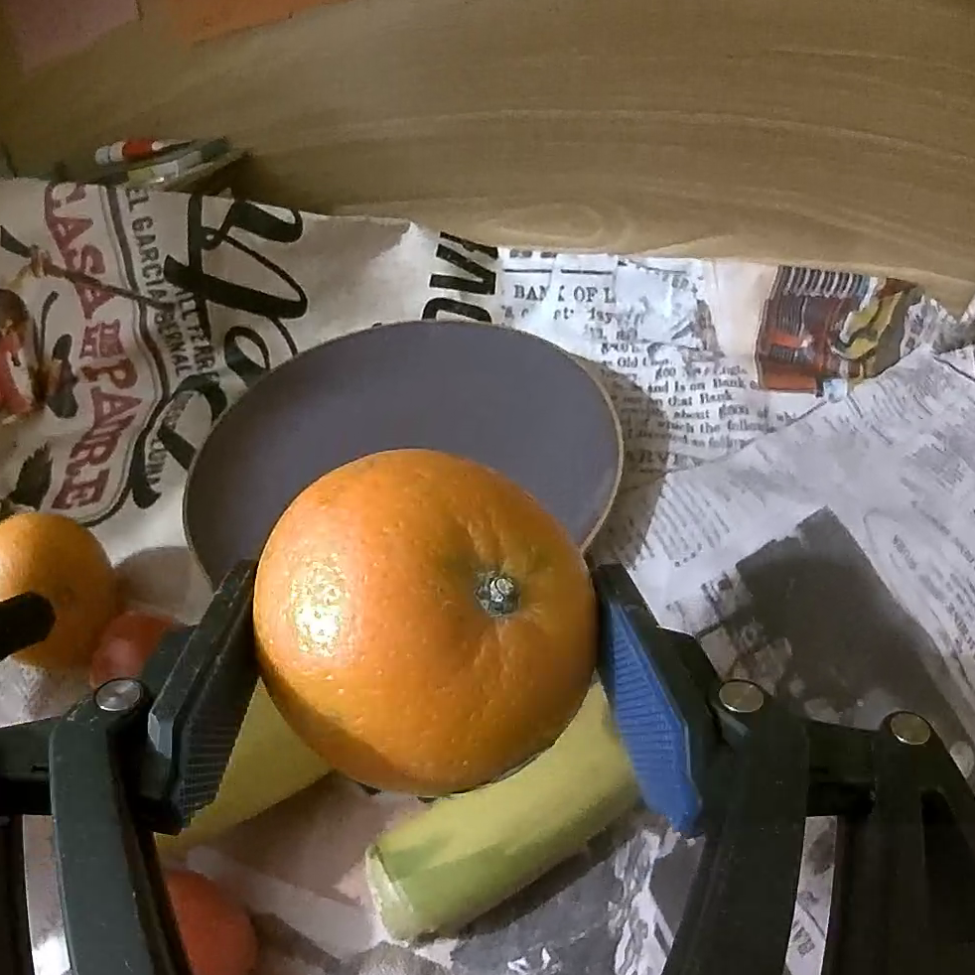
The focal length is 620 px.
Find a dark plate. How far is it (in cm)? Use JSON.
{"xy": [483, 392], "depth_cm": 29.8}
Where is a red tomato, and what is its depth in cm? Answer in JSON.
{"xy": [130, 634], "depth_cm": 19.0}
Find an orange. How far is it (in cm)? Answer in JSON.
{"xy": [422, 599], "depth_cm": 8.7}
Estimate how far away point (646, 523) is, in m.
0.23
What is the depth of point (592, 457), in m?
0.25
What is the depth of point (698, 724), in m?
0.07
